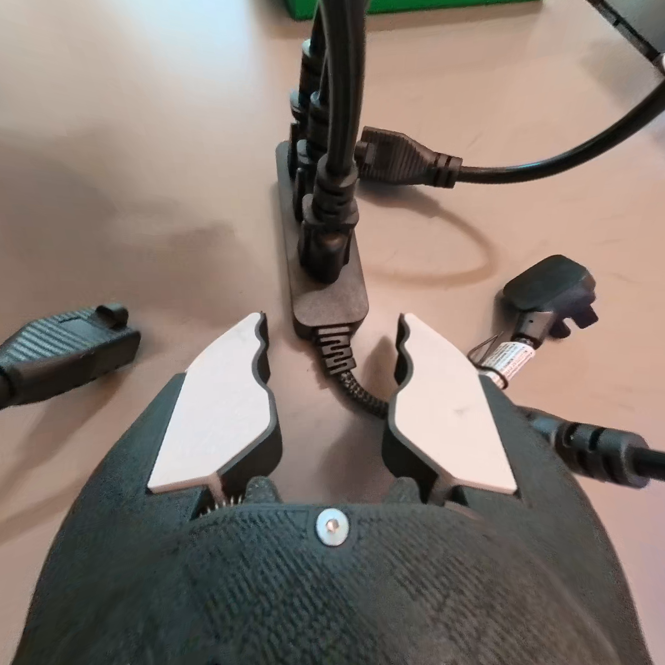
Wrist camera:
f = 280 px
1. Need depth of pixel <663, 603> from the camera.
approx. 5.1 in
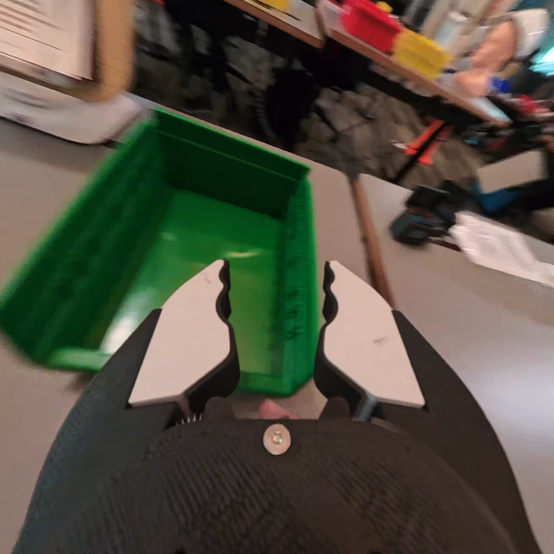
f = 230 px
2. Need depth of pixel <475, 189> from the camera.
approx. 109.6 in
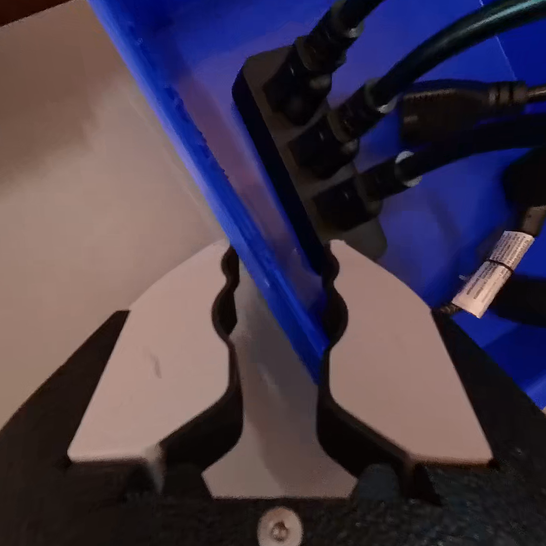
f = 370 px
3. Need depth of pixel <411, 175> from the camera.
approx. 5.5 in
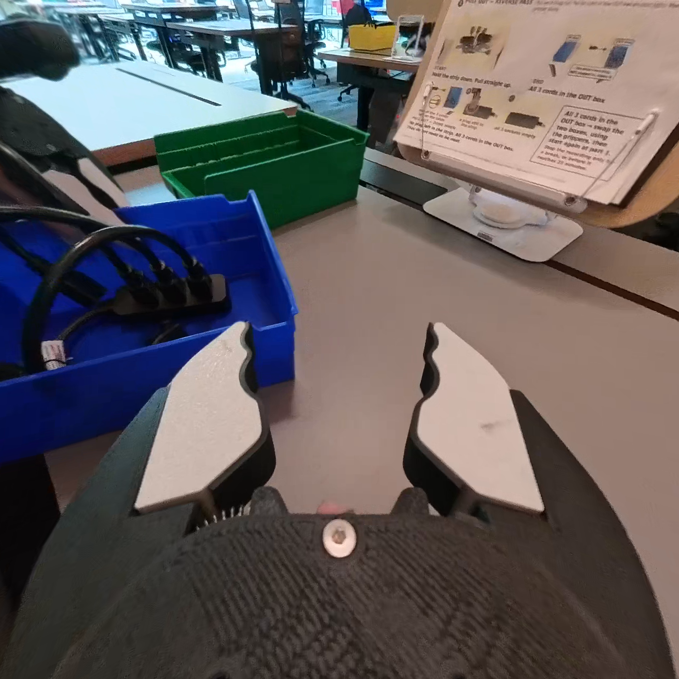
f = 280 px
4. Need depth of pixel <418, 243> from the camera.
approx. 17.6 in
